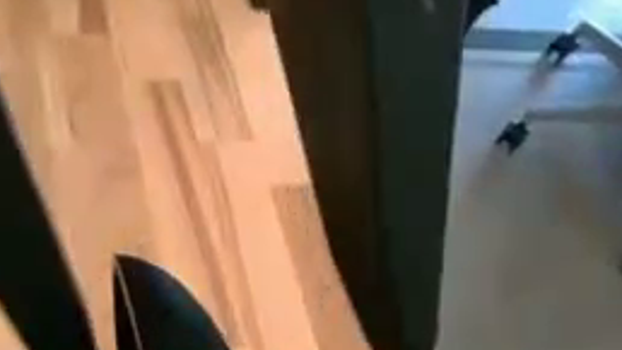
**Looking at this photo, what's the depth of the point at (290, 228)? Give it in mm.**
I'd say 552 mm.

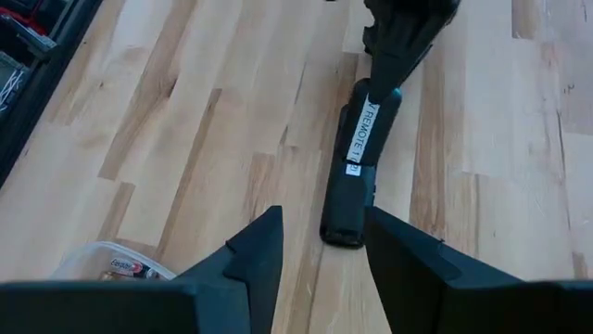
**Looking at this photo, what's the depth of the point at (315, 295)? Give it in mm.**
I'd say 252 mm.

